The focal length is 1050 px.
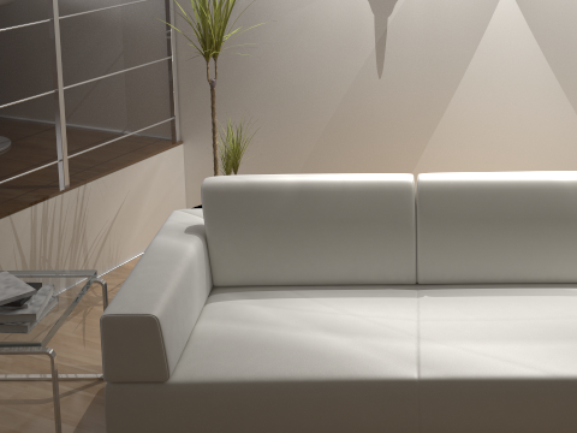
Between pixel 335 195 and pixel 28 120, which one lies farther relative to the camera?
pixel 28 120

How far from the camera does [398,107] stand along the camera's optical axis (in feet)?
15.0

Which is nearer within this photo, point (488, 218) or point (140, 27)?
point (488, 218)

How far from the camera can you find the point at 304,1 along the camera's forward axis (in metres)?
4.65

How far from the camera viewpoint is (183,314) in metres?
3.31

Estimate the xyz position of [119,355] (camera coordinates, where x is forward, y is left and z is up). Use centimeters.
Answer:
(313, 46, -37)

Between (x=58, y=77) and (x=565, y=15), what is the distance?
2105mm

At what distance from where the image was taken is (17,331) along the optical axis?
136 inches

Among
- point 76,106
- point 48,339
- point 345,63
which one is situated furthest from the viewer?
point 76,106

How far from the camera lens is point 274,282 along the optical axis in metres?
3.67

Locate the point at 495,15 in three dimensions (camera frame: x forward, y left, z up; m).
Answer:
(4.19, -0.84, 0.81)

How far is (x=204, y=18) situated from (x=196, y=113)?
103 centimetres

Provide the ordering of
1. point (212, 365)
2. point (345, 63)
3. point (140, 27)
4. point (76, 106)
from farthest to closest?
point (76, 106)
point (140, 27)
point (345, 63)
point (212, 365)

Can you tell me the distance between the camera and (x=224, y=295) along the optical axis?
3648mm

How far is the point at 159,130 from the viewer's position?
209 inches

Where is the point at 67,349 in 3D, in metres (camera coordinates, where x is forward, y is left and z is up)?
(4.25, 0.82, -0.48)

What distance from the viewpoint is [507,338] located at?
3.21 metres

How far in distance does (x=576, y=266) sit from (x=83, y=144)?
8.69 ft

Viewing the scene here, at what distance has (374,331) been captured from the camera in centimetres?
331

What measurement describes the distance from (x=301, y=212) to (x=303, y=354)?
581 mm

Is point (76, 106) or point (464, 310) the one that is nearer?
point (464, 310)

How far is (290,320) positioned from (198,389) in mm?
399

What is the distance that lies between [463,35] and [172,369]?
1.92m
